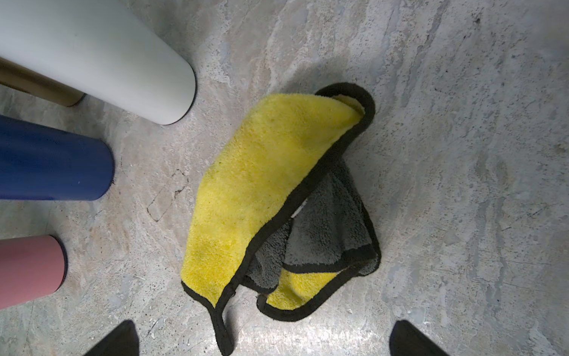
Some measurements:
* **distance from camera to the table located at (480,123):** 19 centimeters
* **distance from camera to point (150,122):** 26 centimeters
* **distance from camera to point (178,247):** 24 centimeters
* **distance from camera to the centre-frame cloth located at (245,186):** 17 centimeters
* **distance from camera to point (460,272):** 19 centimeters
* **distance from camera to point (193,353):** 22 centimeters
